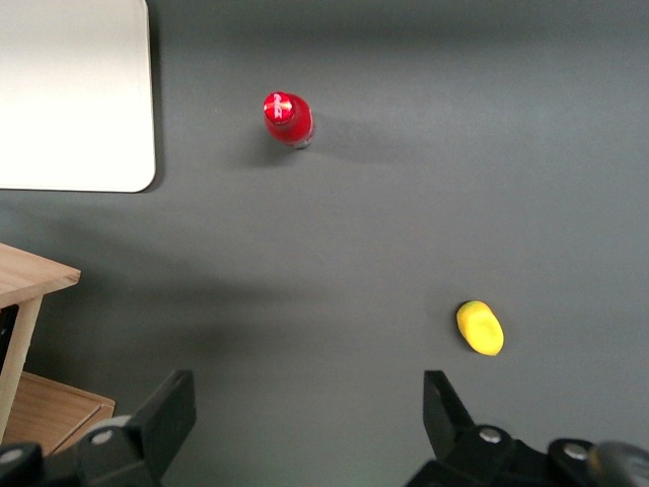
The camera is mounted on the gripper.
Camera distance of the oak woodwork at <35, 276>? 36.9 cm
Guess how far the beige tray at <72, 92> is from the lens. 53.3 cm
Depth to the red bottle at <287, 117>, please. 36.3 cm
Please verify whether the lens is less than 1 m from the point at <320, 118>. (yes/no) yes
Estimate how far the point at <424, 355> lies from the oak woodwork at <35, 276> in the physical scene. 50.1 cm
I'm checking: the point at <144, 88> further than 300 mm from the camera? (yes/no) yes
